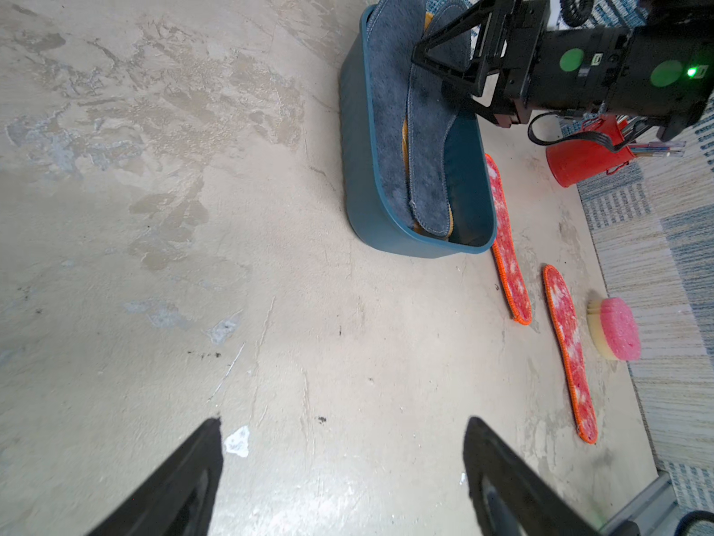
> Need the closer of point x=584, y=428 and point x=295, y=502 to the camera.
point x=295, y=502
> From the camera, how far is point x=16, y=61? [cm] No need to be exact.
18 cm
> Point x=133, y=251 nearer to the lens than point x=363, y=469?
yep
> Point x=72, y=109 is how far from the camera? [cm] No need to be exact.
19 cm
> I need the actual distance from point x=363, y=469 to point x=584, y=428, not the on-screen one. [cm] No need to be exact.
37 cm
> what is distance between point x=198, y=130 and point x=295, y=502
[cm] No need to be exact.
27 cm
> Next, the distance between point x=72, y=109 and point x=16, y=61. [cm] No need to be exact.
4 cm
